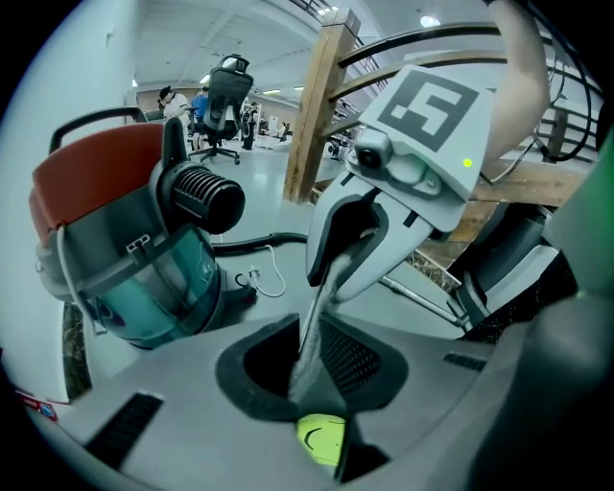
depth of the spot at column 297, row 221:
82.0 centimeters
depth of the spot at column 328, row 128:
66.9 centimeters
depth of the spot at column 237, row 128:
124.6 centimeters
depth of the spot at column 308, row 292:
48.4 centimeters
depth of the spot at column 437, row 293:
59.9 centimeters
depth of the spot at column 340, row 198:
12.9 centimeters
